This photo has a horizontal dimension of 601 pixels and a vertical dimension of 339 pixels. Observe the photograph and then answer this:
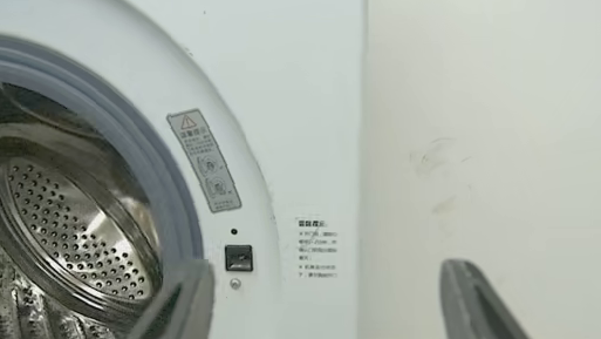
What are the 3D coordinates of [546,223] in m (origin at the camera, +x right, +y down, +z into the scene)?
(0.431, 0.094, 1.005)

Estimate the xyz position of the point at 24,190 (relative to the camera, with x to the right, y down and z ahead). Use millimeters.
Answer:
(-411, 32, 867)

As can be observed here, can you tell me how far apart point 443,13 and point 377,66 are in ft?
0.427

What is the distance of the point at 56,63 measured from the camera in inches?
17.58

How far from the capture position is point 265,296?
463 millimetres

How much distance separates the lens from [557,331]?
1.042 metres

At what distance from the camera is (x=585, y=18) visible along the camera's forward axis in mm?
933

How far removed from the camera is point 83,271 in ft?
2.871

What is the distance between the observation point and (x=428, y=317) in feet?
3.470

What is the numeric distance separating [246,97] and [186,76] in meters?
0.050

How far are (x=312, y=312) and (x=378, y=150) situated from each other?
0.568 meters

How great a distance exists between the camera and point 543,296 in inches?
40.57

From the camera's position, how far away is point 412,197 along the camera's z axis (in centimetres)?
101.8

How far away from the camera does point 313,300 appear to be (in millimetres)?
443

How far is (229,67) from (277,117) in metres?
0.047

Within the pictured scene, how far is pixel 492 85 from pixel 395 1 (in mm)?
208

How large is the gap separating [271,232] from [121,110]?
0.145 meters

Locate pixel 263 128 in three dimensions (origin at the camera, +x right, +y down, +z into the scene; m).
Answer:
(-0.028, -0.028, 0.421)
